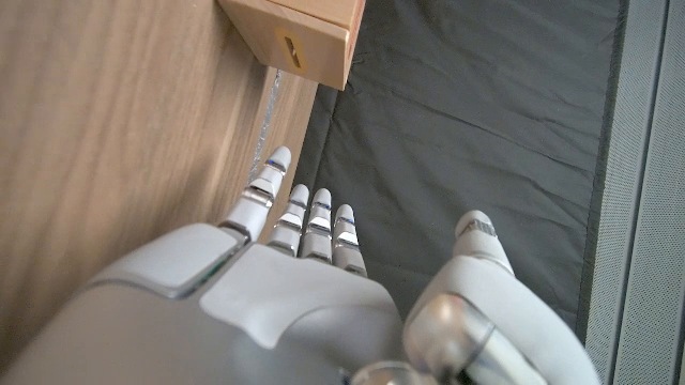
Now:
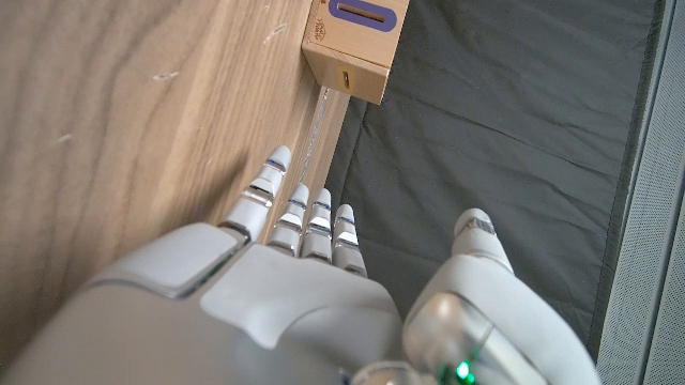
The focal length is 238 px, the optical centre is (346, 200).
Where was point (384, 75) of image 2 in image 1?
[341, 39]
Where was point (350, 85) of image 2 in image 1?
[300, 60]
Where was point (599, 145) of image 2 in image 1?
[576, 140]
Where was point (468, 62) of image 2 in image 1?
[444, 53]
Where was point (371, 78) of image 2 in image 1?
[324, 45]
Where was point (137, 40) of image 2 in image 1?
out of view
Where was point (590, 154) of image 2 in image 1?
[567, 149]
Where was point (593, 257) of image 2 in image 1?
[575, 254]
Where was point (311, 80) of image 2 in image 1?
[247, 55]
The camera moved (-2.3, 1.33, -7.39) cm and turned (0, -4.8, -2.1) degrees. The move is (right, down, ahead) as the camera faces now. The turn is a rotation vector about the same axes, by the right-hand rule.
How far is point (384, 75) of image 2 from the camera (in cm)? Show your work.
In image 1: (341, 39)
Lens distortion: small, but non-square pixels can throw off triangulation
Depth by eye ≈ 23.4 cm
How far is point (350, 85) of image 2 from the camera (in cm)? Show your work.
In image 1: (300, 60)
Lens distortion: small, but non-square pixels can throw off triangulation
Depth by eye ≈ 28.3 cm
